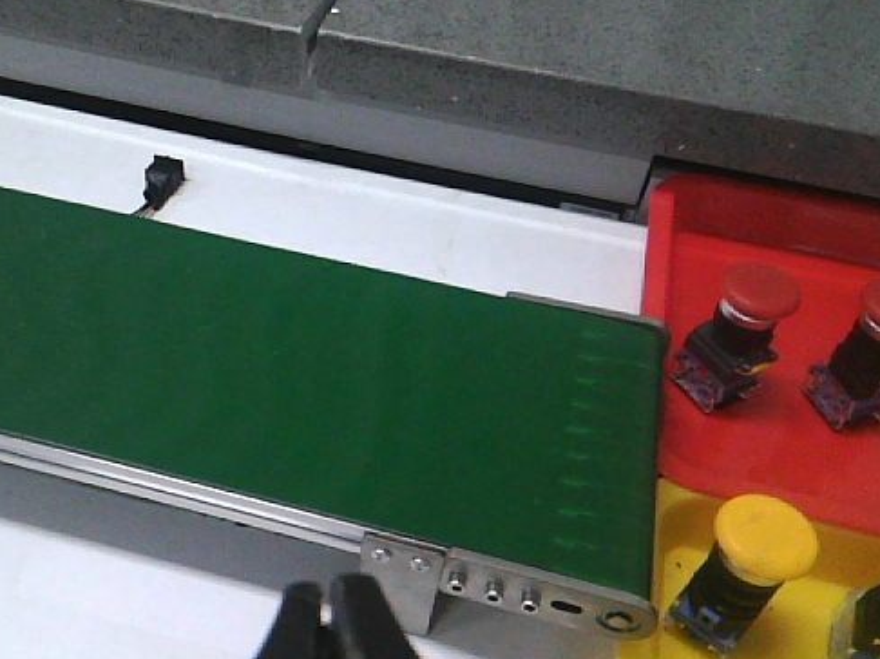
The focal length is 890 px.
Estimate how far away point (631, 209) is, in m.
0.589
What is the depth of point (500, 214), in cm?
58.8
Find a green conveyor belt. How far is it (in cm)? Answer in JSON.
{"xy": [381, 401], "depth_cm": 39.0}
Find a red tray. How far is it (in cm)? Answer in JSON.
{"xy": [768, 444], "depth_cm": 46.5}
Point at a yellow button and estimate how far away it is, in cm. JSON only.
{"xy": [768, 540], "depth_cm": 34.1}
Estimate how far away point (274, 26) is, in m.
0.547
